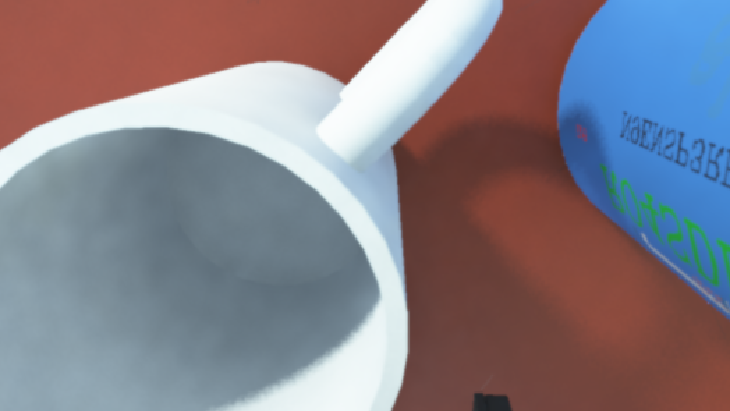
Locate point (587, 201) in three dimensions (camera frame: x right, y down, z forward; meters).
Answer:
(0.063, -0.001, 0.165)

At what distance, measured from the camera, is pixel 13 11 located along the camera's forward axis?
155 millimetres

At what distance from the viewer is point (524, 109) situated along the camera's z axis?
0.158m

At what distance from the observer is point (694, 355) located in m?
0.178

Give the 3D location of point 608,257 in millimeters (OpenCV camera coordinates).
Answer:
(71, 15, 169)

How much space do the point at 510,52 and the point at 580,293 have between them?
0.242 ft

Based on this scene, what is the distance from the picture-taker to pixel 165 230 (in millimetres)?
157

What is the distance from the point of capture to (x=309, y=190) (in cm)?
16.2

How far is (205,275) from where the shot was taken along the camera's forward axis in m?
0.161

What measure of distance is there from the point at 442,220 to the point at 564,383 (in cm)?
6.7

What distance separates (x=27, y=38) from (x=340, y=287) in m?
0.103

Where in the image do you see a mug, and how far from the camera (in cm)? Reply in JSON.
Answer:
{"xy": [204, 259], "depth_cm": 16.7}

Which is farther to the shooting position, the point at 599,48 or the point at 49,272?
the point at 599,48

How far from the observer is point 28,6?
0.155 meters

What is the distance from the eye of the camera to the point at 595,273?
0.171 metres

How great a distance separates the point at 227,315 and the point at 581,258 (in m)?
0.100
